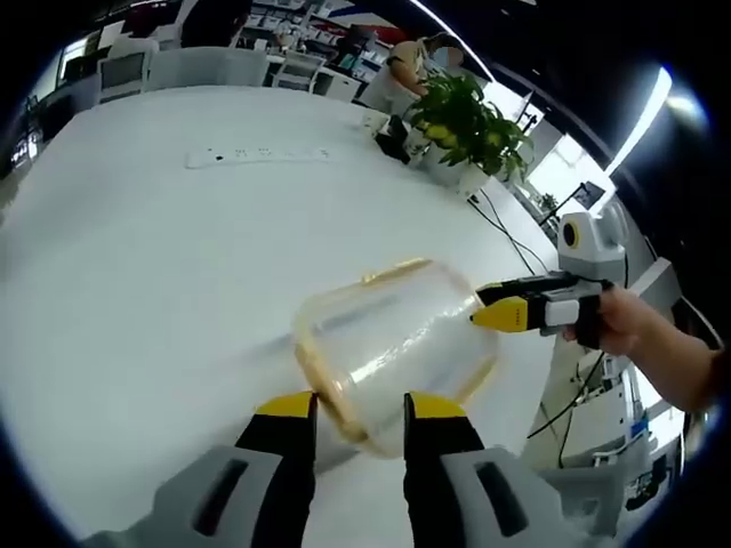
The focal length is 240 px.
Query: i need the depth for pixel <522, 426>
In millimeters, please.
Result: 246 millimeters.
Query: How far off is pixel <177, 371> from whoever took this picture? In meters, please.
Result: 0.133 meters.
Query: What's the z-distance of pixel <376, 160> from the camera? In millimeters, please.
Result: 508 millimeters.
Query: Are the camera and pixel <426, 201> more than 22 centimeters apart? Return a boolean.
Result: True
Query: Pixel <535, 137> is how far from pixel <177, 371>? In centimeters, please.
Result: 632.8 centimeters.
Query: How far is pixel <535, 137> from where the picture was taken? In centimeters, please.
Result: 361.0 centimeters.
